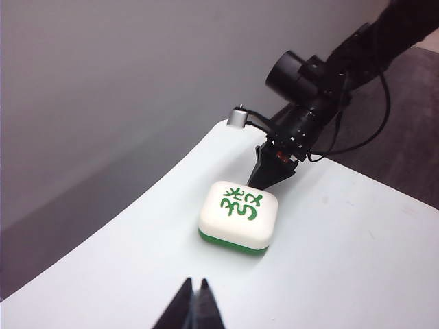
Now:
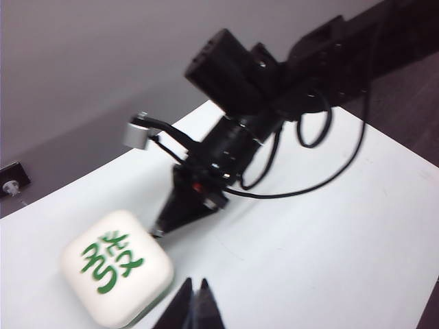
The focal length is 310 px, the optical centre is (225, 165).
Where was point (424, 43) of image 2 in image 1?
moved
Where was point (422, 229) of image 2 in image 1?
[416, 269]
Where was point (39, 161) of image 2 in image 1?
[7, 246]
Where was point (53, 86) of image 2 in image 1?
[17, 166]
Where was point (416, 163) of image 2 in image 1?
[395, 199]
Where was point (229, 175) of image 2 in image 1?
moved
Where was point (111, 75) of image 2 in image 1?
[78, 146]
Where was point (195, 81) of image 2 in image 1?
moved
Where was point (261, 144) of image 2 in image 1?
moved
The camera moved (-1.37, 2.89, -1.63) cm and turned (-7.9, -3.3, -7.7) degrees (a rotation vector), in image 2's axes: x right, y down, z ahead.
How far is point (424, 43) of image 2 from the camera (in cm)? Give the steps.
Match in image 1: it moved, so can't triangulate
Estimated depth ≈ 23.9 cm
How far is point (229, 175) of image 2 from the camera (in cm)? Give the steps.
Match in image 1: it moved, so can't triangulate
Estimated depth ≈ 32.9 cm
